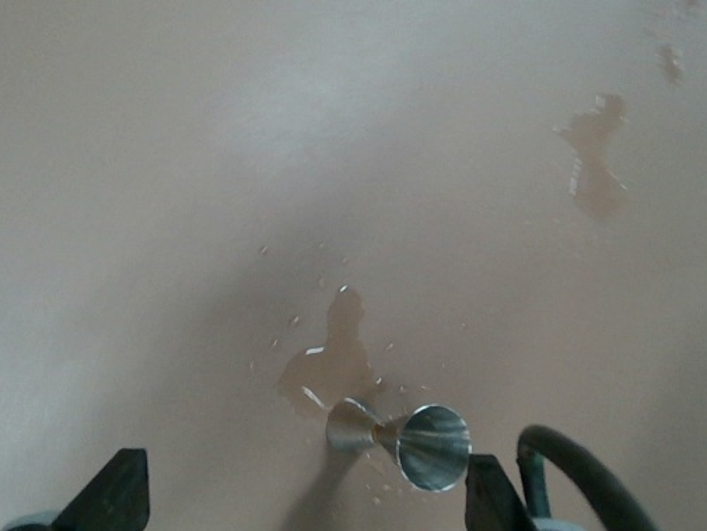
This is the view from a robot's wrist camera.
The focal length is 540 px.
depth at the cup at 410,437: 0.315 m.
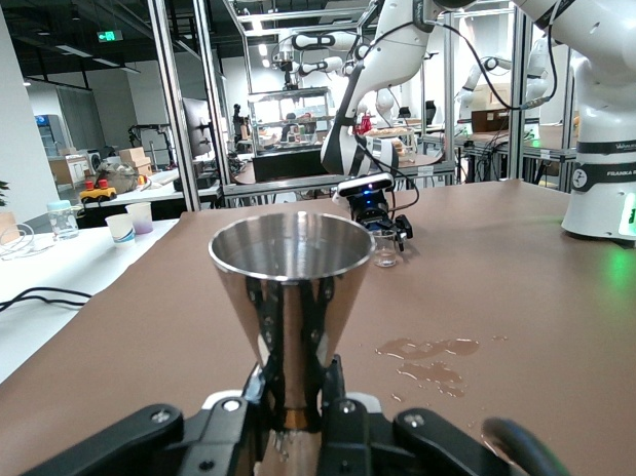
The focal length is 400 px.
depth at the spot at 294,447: 0.133 m.
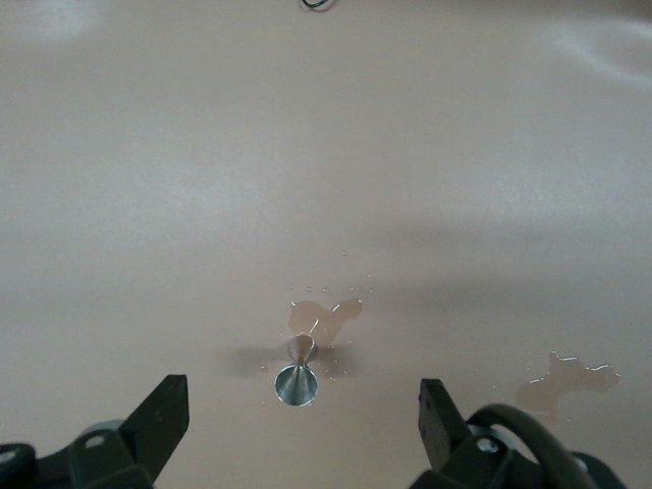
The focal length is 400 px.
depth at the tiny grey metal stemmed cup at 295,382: 0.445 m.
